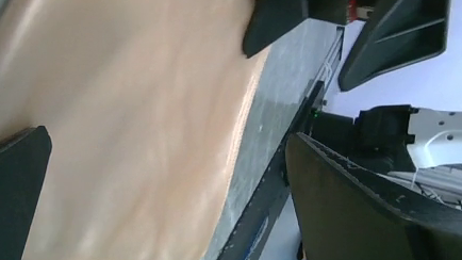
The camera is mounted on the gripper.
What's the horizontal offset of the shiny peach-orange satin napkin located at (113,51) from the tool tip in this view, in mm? Estimate: 24 millimeters left.
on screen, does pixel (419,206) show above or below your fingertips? In the image, pixel (419,206) is below the fingertips.
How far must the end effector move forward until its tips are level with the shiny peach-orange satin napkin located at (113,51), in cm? 4.7 centimeters more.
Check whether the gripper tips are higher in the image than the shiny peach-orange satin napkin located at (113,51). No.
